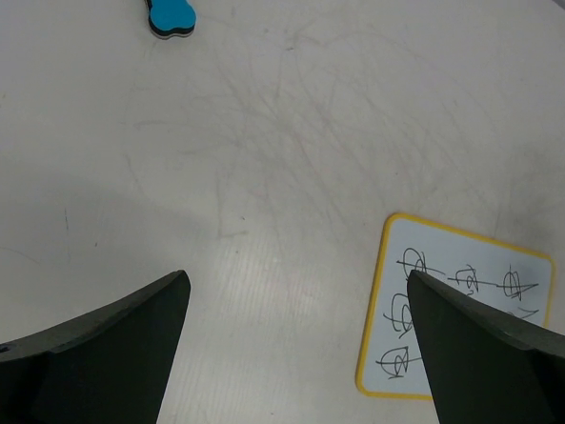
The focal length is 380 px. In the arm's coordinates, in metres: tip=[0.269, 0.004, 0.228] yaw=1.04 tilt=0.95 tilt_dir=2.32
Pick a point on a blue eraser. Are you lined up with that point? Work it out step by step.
Blue eraser: pixel (172, 18)
Spot straight below the gripper: (215, 255)
Offset right in the picture: about -0.039 m
Offset up in the picture: about 0.207 m
Picture right, in the arm's axes = (cos(yaw), sin(yaw)) = (cos(1.04), sin(1.04)) = (0.506, 0.862)
Picture up, in the arm's axes = (-sin(yaw), cos(yaw)) = (-0.862, 0.506)
Move = offset right * picture right + offset up * picture up = -0.039 * (0.506, 0.862) + 0.207 * (-0.862, 0.506) = (-0.198, 0.071) m
New position = tip + move = (0.269, 0.004) + (-0.198, 0.071) = (0.071, 0.075) m
Distance to move = sqrt((-0.198)^2 + 0.071^2) = 0.210 m
Lined up (within 0.02 m)? 0.210 >= 0.02, so no
